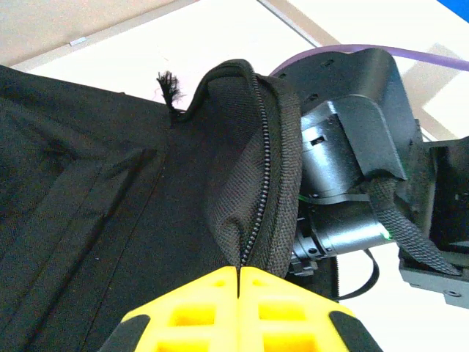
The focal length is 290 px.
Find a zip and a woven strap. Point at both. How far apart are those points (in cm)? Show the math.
Zip: at (266, 161), depth ≈ 11.3 cm
Woven strap: at (396, 220), depth ≈ 12.6 cm
Gap across the image ≈ 6.4 cm
Depth gap = 12.6 - 11.3 = 1.3 cm
Distance = sqrt(gap across the image^2 + depth gap^2) = sqrt(6.4^2 + 1.3^2) = 6.5 cm
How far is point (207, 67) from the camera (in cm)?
44.3
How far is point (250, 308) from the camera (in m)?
0.066
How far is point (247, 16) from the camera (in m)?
0.521
